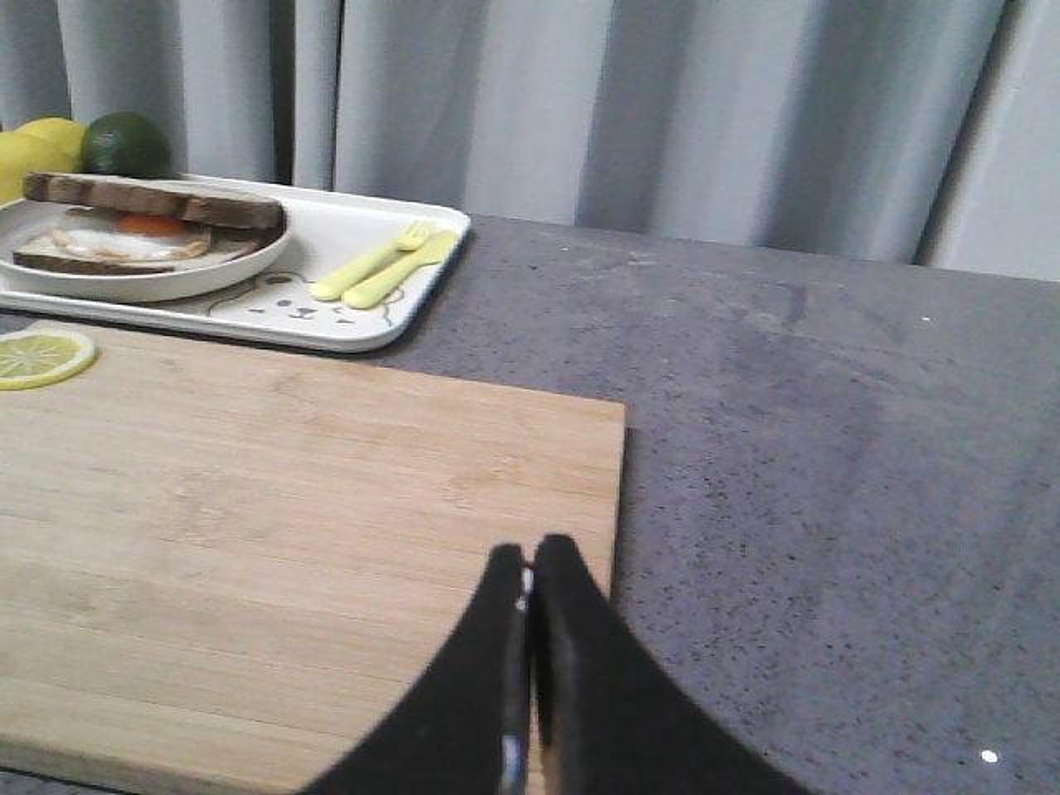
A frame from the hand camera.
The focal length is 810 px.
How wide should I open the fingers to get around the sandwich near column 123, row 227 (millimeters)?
about 61 mm
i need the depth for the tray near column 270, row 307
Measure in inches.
about 20.5 in
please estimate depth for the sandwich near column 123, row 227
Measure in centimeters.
about 53.7 cm
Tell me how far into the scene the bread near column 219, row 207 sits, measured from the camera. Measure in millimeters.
about 532 mm
